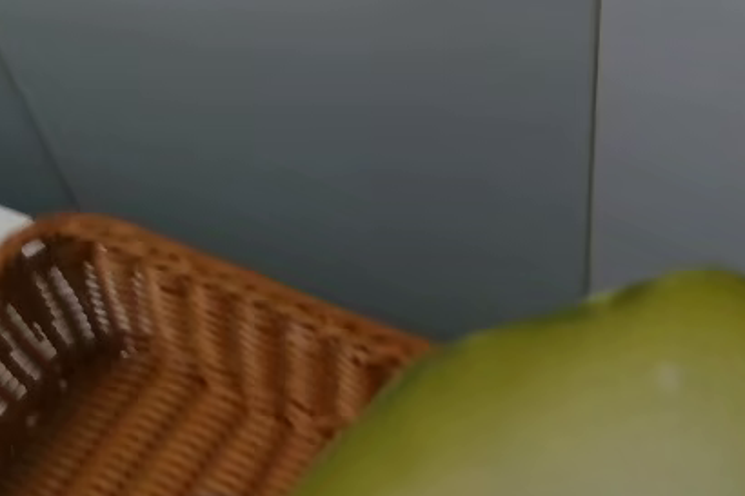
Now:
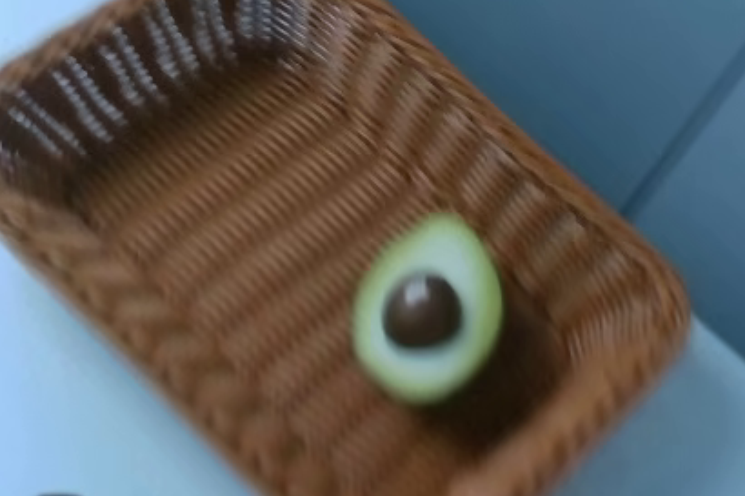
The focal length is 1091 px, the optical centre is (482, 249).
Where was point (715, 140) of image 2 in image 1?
[607, 251]
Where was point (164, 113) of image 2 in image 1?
[10, 456]
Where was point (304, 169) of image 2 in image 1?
[173, 457]
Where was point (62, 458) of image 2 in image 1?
out of view
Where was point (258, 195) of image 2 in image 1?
out of view
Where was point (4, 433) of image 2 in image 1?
out of view
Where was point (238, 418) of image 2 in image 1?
out of view
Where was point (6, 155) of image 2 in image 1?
out of view
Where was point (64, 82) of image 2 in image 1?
out of view
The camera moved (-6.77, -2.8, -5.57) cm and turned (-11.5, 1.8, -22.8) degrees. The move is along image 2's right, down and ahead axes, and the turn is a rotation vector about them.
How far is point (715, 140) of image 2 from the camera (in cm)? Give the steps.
In image 1: (607, 251)
Lens distortion: small
Without the rotation = (607, 251) rotated by (11.5, -1.8, 22.8) degrees = (608, 78)
Disparity in x = 608 - 715 = -107 px
Pixels from centre = 608 - 482 = 126 px
Depth = (focal length × move right - pixels from centre × move ahead) / disparity = (1091 × (-6.77) - 126 × (-5.57)) / (-107) = (-7386.07 - (-701.82)) / (-107) = -6684.25 / (-107) = 62.5 cm
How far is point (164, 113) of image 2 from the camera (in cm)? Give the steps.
In image 1: (10, 456)
Lens distortion: small
Without the rotation = (10, 456) rotated by (11.5, -1.8, 22.8) degrees = (-31, 34)
Disparity in x = -31 - 164 = -195 px
Pixels from centre = -31 - 482 = -513 px
Depth = (focal length × move right - pixels from centre × move ahead) / disparity = (1091 × (-6.77) - (-513) × (-5.57)) / (-195) = (-7386.07 - 2857.41) / (-195) = -10243.48 / (-195) = 52.5 cm
